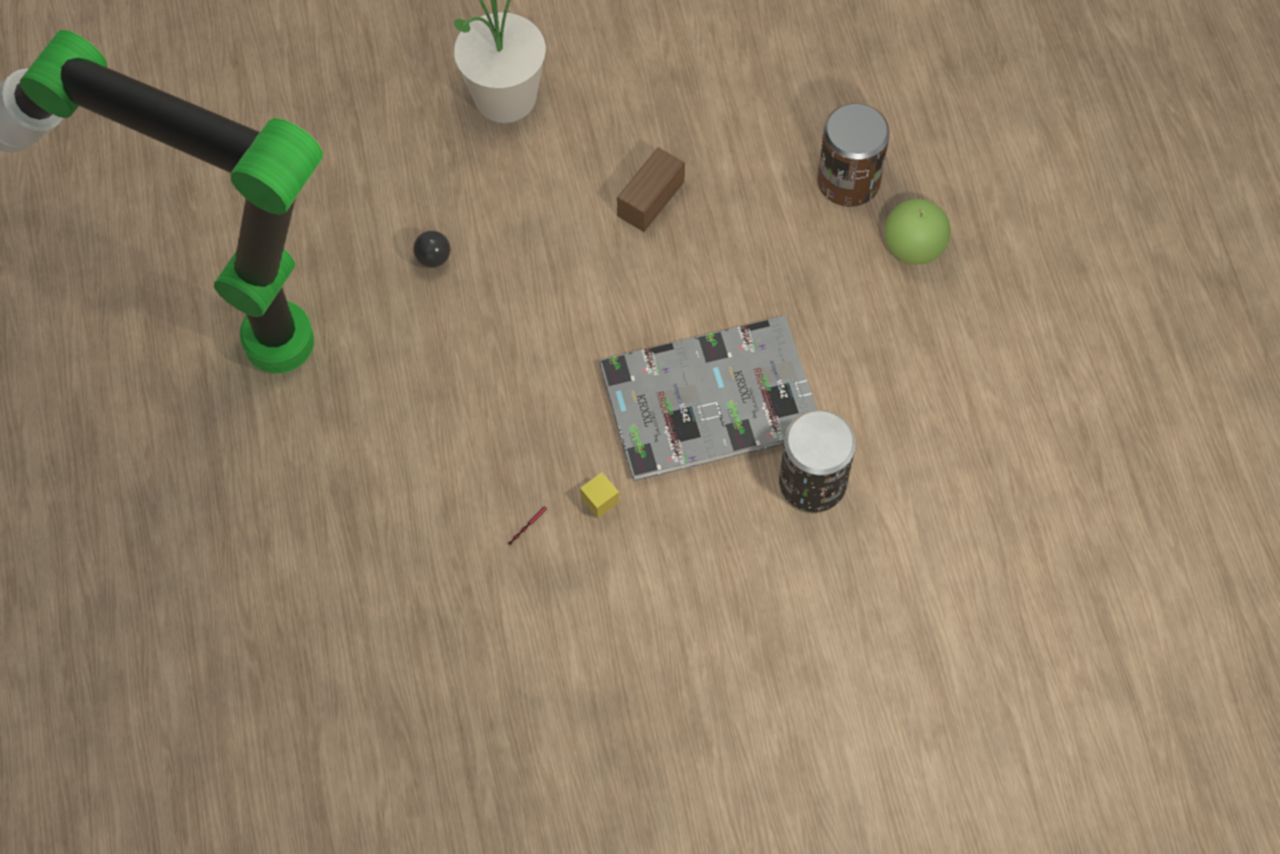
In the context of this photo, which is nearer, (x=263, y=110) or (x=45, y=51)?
(x=45, y=51)

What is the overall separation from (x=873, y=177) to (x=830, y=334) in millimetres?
187

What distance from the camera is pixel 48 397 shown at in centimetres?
224.4

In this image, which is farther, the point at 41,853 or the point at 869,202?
the point at 869,202

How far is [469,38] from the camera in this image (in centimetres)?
233.0

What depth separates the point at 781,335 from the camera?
225.5 centimetres

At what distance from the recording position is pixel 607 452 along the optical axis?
221.0 centimetres

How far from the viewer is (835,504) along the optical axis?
2.173 m

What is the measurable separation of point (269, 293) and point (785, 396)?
0.568 meters

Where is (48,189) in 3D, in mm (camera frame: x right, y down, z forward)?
(-690, -277, 2358)

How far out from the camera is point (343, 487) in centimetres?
219.5

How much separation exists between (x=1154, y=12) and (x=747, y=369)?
703 mm

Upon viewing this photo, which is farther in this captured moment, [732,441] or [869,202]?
[869,202]

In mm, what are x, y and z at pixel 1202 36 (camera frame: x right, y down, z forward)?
(678, -471, 2437)

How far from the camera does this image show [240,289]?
2.088 meters

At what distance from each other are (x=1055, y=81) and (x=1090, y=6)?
121mm

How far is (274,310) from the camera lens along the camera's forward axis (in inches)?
85.07

